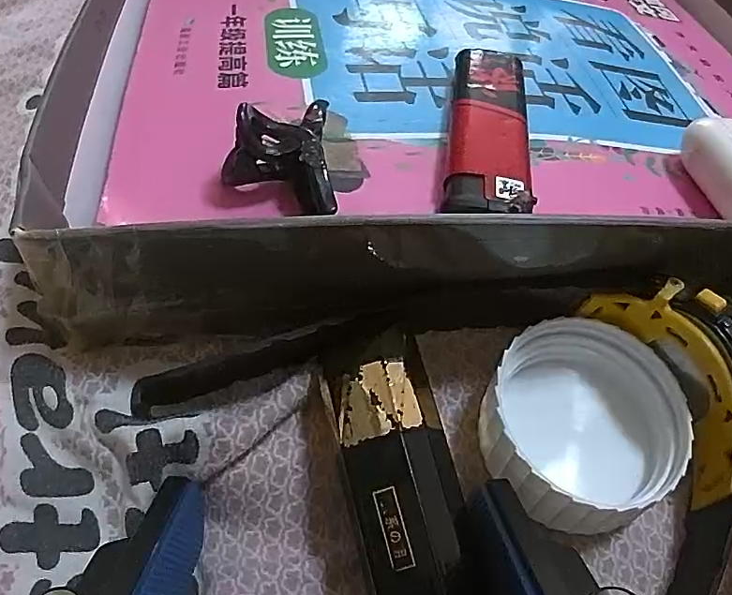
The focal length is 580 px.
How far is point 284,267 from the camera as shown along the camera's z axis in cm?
11.0

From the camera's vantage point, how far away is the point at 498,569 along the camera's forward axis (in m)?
0.09

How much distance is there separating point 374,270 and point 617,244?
0.05 m

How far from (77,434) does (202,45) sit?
0.14 m

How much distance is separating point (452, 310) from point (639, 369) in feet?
0.15

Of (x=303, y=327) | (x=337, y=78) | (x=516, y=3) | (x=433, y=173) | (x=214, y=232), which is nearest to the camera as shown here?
(x=214, y=232)

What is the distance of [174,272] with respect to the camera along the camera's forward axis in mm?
106

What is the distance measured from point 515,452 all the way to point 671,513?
49mm

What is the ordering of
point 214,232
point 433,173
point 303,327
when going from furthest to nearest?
point 433,173 > point 303,327 > point 214,232

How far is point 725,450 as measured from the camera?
11.3 cm

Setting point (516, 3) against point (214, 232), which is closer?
point (214, 232)

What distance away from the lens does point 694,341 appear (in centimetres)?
11.8

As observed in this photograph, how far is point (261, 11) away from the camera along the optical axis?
202 millimetres

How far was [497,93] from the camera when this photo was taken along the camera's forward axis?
0.17 meters

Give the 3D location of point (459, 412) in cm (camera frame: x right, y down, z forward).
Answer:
(2.1, 2.5, 12.6)

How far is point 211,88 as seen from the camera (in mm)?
169

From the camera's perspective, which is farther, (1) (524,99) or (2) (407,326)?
(1) (524,99)

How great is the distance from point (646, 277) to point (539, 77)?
0.327 feet

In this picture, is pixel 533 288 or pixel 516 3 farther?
pixel 516 3

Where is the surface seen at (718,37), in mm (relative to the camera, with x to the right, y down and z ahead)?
(197, -148, 256)

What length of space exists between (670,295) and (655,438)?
3.4 centimetres

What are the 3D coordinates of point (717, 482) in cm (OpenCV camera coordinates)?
(8.3, 4.1, 11.3)

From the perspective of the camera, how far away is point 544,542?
0.292 ft
